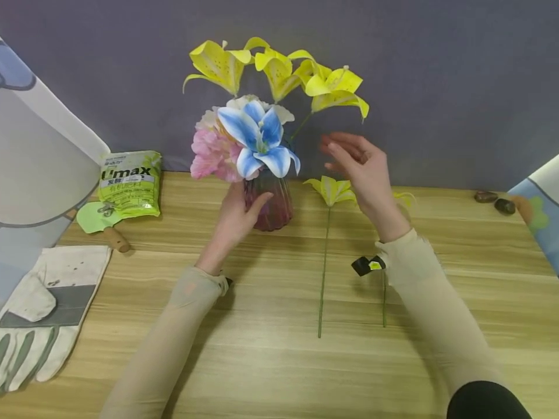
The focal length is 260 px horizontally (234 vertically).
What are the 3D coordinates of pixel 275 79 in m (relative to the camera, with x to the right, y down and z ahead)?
(-0.005, -0.198, 0.360)

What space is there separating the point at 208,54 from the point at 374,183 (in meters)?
0.288

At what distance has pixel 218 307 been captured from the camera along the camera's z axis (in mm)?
472

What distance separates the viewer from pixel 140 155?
645 mm

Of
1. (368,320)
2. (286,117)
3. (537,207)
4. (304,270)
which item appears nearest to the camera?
(286,117)

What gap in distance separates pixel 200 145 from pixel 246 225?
0.496ft

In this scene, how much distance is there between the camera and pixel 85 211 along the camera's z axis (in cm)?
57.9

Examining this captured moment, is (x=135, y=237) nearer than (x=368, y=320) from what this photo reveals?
No

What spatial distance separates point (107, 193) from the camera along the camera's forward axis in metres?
0.598

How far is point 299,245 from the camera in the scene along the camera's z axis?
1.770 ft

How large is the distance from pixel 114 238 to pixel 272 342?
0.382 m

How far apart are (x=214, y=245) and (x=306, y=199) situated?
27.4 cm

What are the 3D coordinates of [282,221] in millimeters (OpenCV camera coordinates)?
(7, 27, 533)

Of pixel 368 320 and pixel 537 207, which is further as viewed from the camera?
pixel 537 207

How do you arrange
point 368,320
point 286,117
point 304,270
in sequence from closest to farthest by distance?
point 286,117 → point 368,320 → point 304,270

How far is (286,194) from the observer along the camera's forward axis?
1.713 ft

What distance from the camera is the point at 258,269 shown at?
51.0cm

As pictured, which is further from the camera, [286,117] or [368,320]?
[368,320]

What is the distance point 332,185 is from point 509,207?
16.01 inches

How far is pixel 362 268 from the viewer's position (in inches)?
15.86

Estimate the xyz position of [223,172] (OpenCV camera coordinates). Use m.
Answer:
(-0.077, -0.057, 0.370)

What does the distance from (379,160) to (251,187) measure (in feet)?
0.743

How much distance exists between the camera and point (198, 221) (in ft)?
1.931
